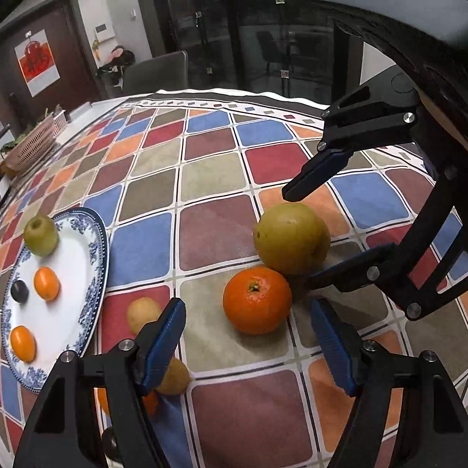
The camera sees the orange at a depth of 11.4 cm.
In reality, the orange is 4.0 cm wide.
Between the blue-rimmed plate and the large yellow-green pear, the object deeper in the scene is the blue-rimmed plate.
